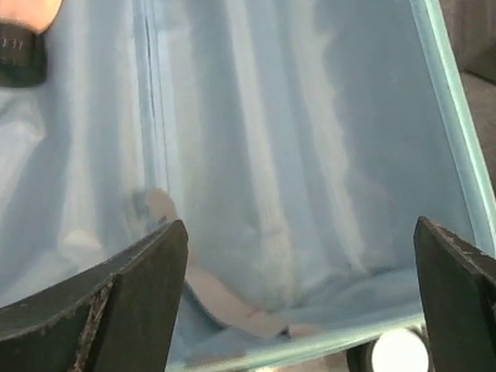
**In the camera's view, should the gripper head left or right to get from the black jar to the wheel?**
right

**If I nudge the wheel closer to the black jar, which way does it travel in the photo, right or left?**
left

